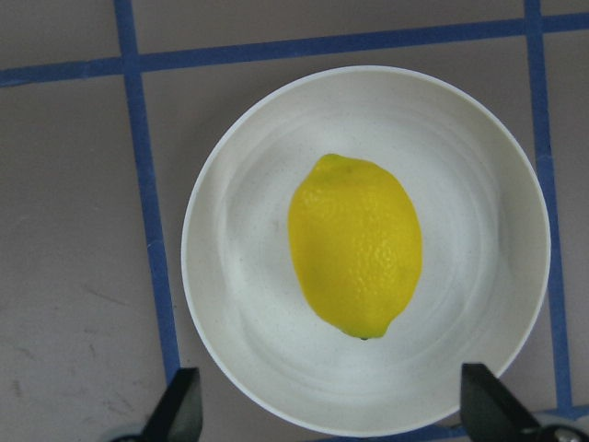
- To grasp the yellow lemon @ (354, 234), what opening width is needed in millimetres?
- Around 62 millimeters, I'd say.
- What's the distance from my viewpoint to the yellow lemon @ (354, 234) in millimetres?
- 192 millimeters.
